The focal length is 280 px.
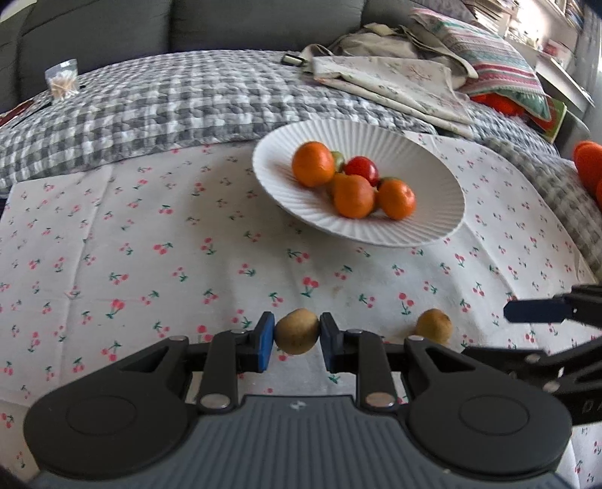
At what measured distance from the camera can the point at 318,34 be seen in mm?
623

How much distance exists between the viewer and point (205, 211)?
254 millimetres

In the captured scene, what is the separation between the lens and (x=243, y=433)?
50 millimetres

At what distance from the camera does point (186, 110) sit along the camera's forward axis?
0.308m

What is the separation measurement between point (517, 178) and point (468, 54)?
0.383m

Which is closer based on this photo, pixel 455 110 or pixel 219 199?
pixel 219 199

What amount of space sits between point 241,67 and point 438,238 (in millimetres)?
438

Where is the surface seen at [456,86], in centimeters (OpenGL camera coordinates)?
(36.7, 38.2, -48.1)

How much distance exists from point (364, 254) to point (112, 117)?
358mm

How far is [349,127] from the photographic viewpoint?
1.064 ft

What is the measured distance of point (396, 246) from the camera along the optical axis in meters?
0.190

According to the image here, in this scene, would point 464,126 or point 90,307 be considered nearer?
point 90,307

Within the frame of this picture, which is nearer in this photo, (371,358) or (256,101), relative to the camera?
(371,358)

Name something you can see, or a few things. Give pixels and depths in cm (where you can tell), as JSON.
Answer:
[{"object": "white ribbed plate", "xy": [433, 211], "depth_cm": 24.7}, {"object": "white cloth", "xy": [151, 241], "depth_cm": 22.4}, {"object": "red fruit", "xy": [362, 169]}, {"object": "grey-and-white checked blanket", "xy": [158, 102], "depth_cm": 30.2}]

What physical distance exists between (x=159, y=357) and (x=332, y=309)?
0.450ft

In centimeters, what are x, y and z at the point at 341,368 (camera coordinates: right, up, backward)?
(1.7, -4.4, -9.9)

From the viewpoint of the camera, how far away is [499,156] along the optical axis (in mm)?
370

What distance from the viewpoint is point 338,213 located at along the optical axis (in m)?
0.240
